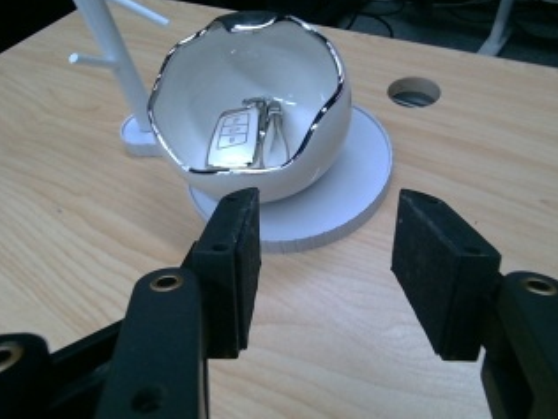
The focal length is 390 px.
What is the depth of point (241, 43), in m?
0.29
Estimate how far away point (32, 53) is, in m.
0.52
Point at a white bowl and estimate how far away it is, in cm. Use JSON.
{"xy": [258, 53], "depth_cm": 29.9}
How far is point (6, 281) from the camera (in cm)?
28.8
